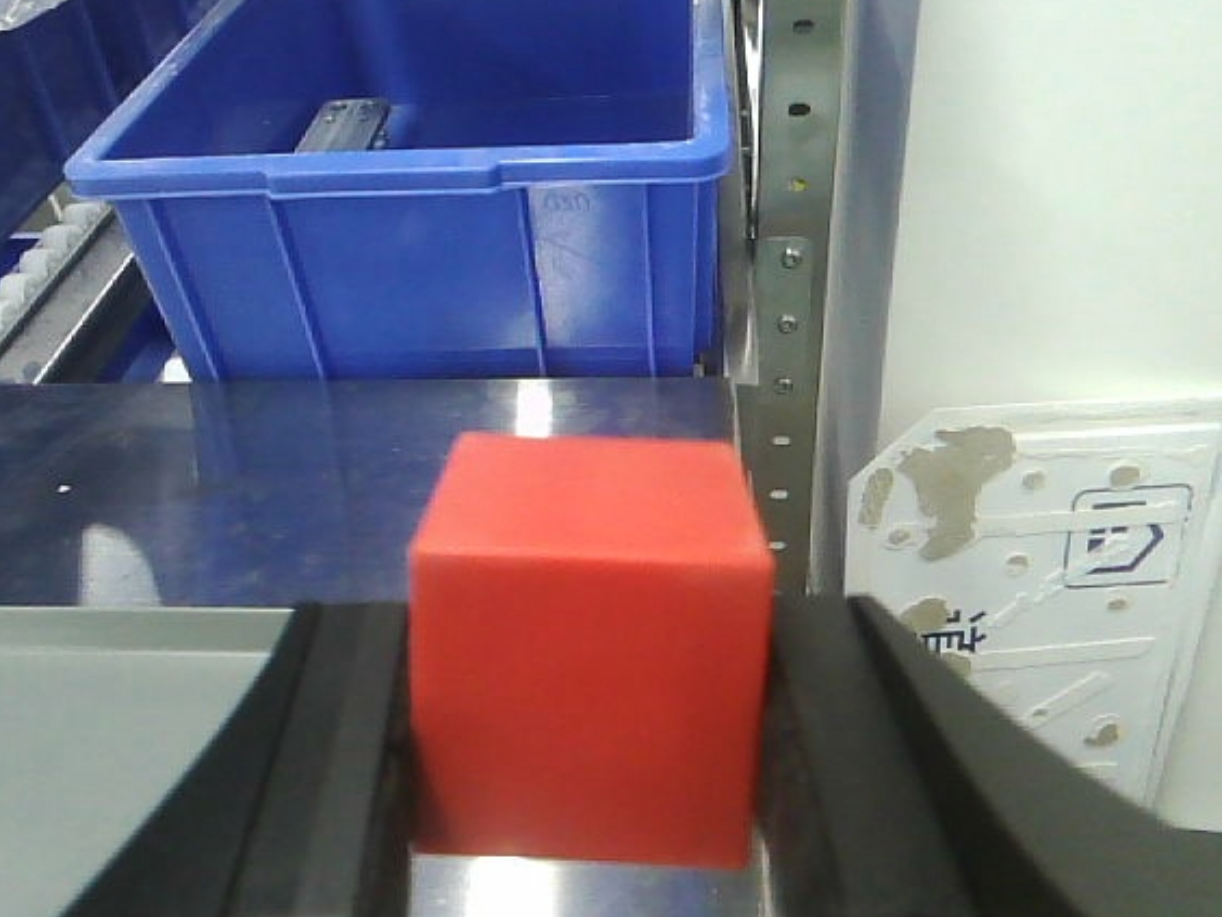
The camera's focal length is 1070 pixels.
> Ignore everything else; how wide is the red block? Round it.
0.03 m.
